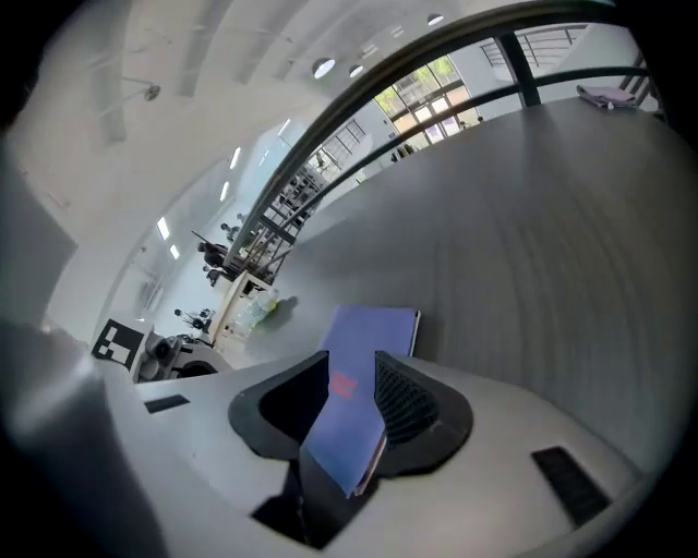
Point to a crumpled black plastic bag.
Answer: Crumpled black plastic bag not found
Find a notebook and give the pixel.
Answer: (354, 398)
